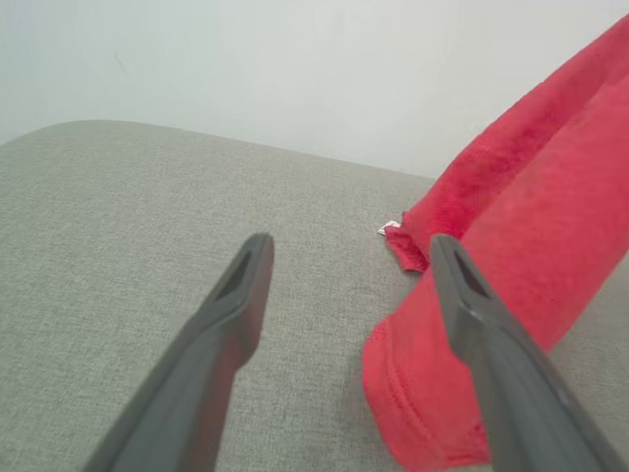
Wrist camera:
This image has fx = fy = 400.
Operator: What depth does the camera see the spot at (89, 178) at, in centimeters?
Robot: The depth is 33.5 centimeters.
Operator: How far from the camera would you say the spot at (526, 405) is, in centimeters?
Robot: Looks like 6.5 centimeters.
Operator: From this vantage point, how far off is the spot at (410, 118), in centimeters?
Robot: It's 60.4 centimeters away.
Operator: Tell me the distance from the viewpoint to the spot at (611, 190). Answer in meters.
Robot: 0.162 meters, roughly.
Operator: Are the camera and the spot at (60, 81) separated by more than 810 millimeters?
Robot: No.
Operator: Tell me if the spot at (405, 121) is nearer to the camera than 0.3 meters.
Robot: No.
